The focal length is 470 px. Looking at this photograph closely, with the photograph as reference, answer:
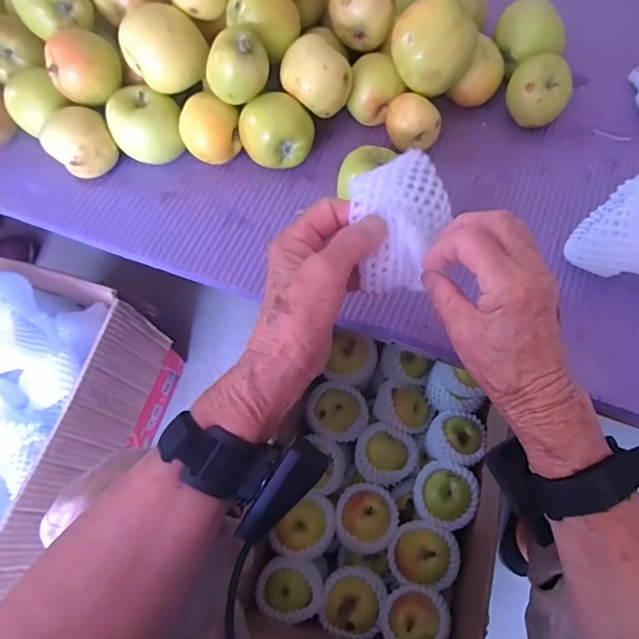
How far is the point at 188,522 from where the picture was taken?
10.70 inches

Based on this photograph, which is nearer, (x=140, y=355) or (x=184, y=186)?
(x=184, y=186)

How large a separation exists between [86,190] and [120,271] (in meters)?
0.476

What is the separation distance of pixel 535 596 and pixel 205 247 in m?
0.411

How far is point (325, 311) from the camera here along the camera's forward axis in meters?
0.277

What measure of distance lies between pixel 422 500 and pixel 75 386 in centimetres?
44.2

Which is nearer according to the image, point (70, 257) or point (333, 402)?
point (333, 402)

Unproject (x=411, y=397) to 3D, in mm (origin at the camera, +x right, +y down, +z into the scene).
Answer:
(133, 112, 642)

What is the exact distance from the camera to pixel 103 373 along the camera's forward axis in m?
0.616

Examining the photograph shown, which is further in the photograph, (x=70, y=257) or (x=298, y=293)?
(x=70, y=257)

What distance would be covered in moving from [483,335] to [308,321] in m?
0.102

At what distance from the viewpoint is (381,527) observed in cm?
56.7

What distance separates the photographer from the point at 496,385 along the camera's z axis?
0.861 feet

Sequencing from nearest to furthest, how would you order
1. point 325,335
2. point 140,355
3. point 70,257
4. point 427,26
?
point 325,335
point 427,26
point 140,355
point 70,257

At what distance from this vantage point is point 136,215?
47.2 cm

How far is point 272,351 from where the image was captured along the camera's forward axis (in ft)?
0.901

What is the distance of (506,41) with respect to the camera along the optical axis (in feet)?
1.549

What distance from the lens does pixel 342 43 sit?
475 millimetres

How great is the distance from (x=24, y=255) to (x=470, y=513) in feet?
2.938

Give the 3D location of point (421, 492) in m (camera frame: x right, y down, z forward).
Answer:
(0.132, 0.223, 0.573)

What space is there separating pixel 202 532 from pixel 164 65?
1.263 ft

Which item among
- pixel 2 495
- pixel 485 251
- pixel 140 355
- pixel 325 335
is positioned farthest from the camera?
pixel 140 355

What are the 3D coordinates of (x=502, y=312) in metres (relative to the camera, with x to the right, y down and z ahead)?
(0.103, -0.004, 0.252)
